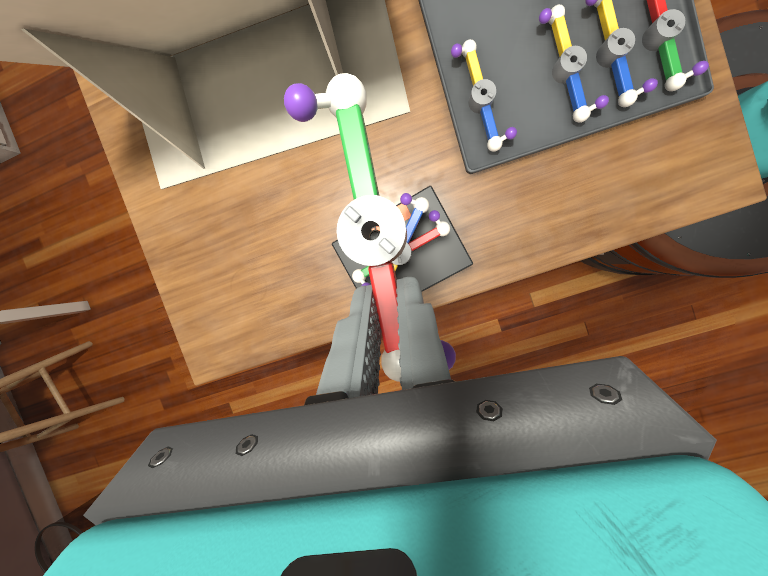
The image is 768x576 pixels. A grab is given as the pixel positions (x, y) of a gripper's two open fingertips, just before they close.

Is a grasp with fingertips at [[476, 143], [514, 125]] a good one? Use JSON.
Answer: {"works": false, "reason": "off_balance"}

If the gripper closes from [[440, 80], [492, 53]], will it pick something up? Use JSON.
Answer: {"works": false, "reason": "off_balance"}

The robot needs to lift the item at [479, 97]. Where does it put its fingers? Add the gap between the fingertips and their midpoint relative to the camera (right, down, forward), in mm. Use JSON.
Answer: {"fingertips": [[462, 110], [499, 91]], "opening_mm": 55, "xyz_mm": [136, -262, 407]}

